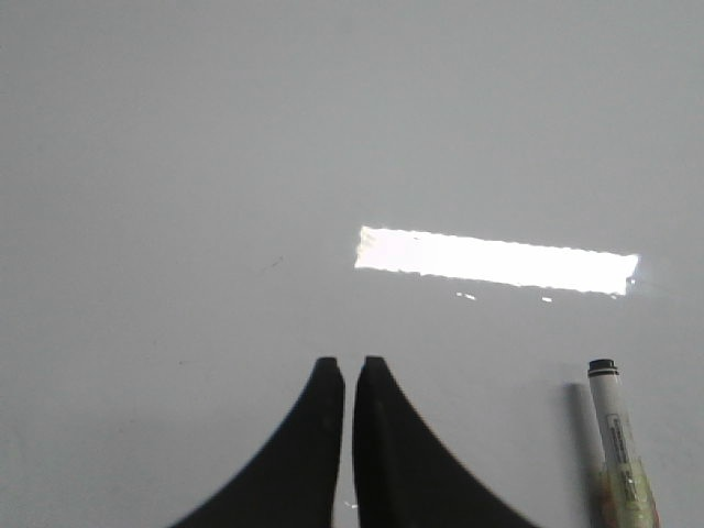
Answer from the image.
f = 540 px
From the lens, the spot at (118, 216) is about 0.306m away.
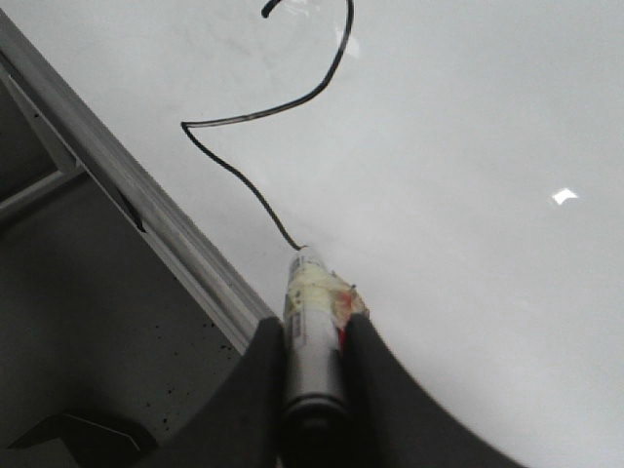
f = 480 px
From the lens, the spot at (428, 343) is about 0.196m away.
